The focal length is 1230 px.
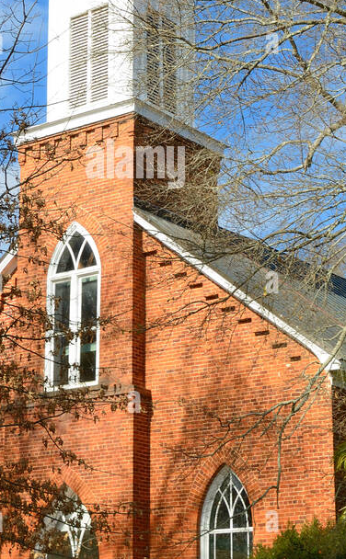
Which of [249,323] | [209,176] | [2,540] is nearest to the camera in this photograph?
[2,540]

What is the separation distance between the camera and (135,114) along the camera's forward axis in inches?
870

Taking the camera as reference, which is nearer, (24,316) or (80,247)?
(24,316)

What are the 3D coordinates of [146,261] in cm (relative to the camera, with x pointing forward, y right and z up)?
(2177, -46, 32)

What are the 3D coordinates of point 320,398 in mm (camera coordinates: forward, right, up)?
(18540, 2193, -1765)

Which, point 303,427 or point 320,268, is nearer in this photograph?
point 320,268

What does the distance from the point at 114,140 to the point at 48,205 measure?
6.00 ft

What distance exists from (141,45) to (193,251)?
3505 mm

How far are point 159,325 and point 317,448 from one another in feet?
11.6

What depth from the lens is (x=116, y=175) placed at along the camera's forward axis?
22188 millimetres

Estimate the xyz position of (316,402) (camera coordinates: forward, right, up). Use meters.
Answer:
(18.62, 2.13, -1.83)

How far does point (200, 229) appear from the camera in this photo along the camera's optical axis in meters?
16.6

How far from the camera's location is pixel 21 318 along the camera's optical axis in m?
14.6

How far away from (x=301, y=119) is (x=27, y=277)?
8.85 meters

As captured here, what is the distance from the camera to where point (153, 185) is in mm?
22328

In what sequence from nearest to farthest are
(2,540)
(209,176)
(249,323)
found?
(2,540) < (209,176) < (249,323)

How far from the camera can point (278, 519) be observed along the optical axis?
61.6 ft

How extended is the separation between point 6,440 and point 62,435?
1144 mm

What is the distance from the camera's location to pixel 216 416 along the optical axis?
1971 cm

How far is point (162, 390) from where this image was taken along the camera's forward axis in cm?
2098

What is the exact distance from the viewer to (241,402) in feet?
65.1

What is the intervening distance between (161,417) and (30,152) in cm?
556

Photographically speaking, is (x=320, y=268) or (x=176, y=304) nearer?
(x=320, y=268)
